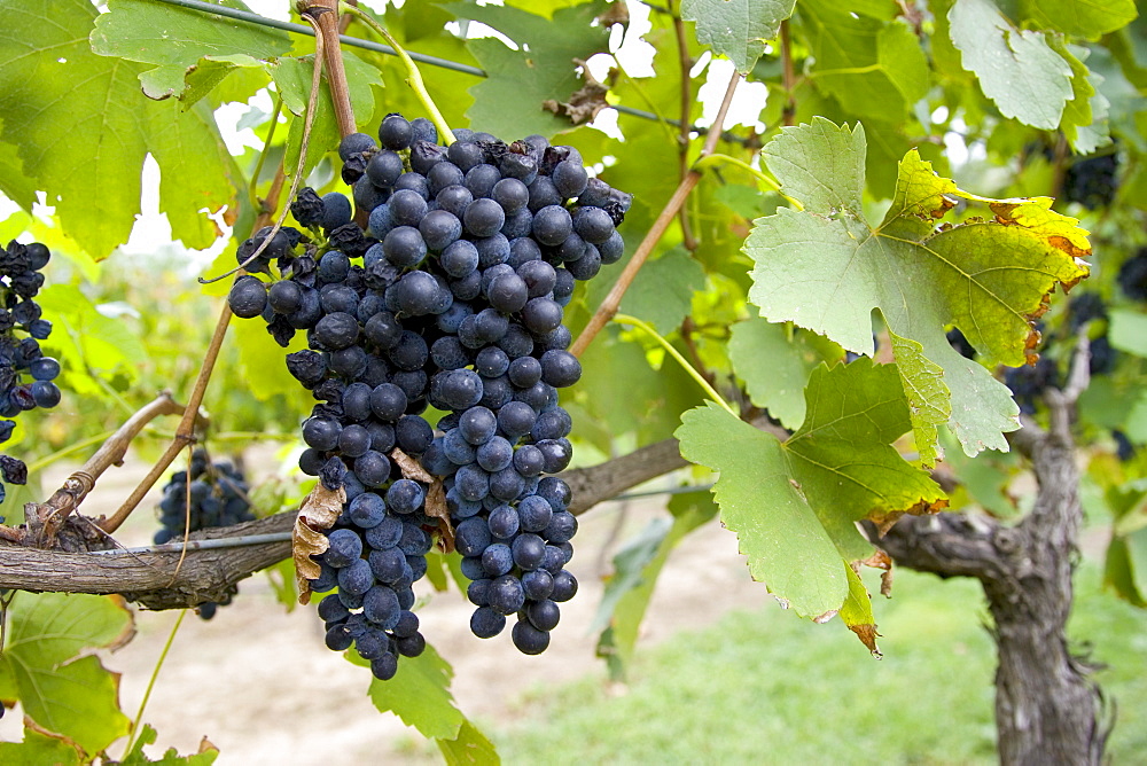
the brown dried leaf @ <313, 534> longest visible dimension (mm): 43
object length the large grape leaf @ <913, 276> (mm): 140
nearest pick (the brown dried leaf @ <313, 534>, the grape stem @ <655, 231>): brown dried leaf
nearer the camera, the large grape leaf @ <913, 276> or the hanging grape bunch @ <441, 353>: hanging grape bunch
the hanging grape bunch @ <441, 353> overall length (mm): 199
